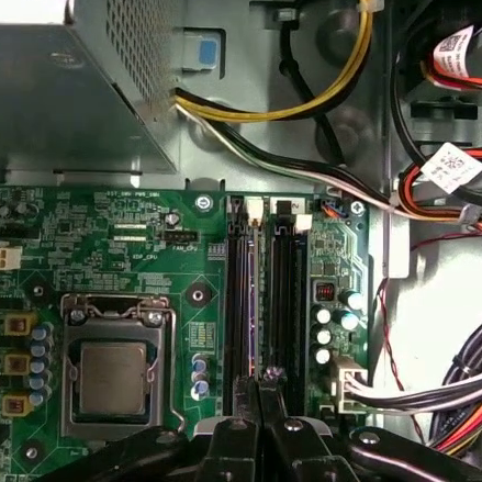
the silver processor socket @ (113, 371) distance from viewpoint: 198mm
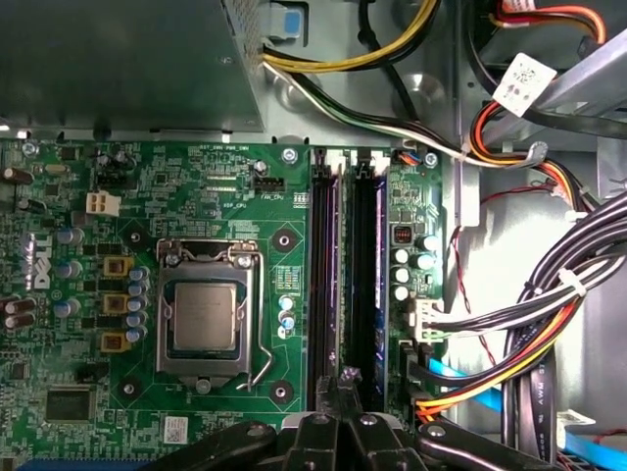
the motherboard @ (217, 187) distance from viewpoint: 198mm
